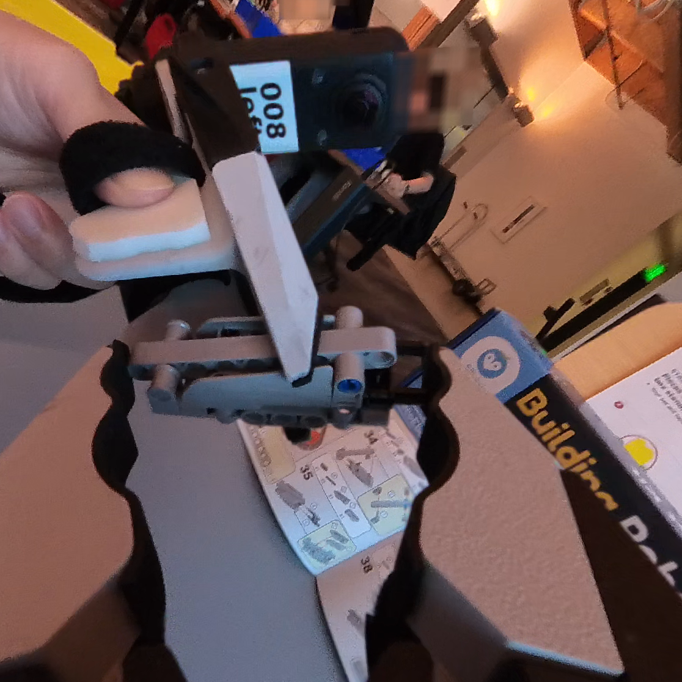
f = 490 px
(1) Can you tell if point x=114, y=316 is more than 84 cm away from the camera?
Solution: no
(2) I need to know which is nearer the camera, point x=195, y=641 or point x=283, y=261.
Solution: point x=283, y=261
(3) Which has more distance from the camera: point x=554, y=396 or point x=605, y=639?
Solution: point x=554, y=396
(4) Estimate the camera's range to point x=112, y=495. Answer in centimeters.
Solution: 7.6 cm
